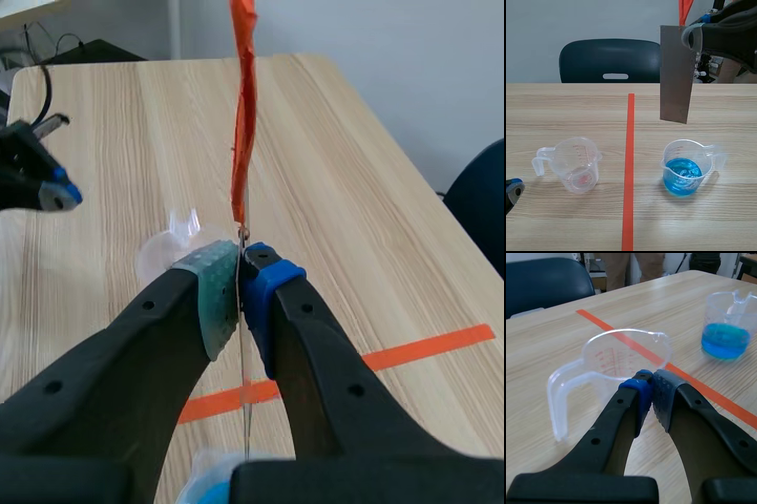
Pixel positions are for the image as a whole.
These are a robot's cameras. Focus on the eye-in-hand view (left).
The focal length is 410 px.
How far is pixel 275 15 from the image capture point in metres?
1.10

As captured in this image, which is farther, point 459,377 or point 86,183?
point 86,183

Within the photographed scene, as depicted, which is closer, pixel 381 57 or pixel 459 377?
pixel 459 377

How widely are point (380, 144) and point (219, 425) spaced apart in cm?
52.4

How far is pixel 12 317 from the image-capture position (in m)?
0.45

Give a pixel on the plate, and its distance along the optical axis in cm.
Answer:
(160, 254), 51.0 cm

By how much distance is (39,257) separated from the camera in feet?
1.63

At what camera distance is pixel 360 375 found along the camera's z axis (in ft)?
0.23

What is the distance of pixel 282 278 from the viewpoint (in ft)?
0.33

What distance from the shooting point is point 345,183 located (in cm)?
61.7

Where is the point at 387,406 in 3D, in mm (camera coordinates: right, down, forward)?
(21, 24, 62)

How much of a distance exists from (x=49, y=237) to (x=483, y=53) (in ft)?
3.03

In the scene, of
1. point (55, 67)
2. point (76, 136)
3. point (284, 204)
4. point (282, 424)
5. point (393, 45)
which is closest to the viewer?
point (282, 424)

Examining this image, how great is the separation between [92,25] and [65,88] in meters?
0.82

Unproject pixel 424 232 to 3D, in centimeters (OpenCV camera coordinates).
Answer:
(24.2, -2.7, 55.9)

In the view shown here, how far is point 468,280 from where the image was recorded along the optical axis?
0.51 m

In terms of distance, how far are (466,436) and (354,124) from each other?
1.737 feet

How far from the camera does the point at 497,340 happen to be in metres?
0.46
